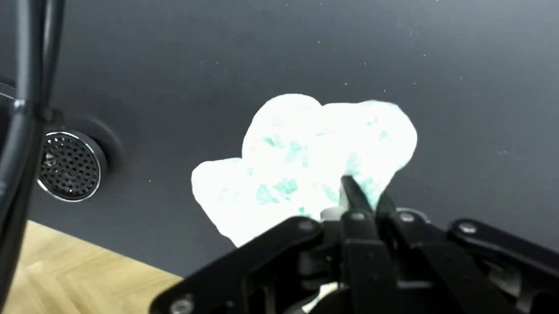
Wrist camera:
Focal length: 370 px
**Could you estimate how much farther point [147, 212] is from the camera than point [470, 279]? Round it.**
17 inches

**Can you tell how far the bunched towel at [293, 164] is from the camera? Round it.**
7 inches

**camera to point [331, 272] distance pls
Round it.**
5 inches

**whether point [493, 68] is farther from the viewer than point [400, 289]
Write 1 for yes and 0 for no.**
1

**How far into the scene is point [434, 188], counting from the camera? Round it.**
18 inches

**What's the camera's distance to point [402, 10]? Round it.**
16 inches

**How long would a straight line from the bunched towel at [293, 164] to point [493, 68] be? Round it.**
13 inches

